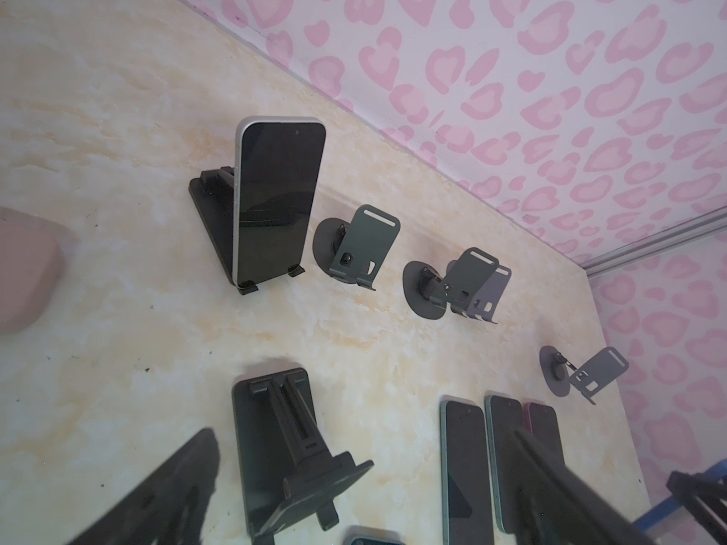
Input: depth from camera for the propped phone seen at (276,198)
In mm, please. No need to be exact. Digits only.
Output: 246
Input: Depth check: which is nearer the camera, the point at (146,443) or the point at (666,343)?
Output: point at (146,443)
Input: what depth is the point at (110,250) at
In mm, please. No need to be exact. Digits only.
Output: 256
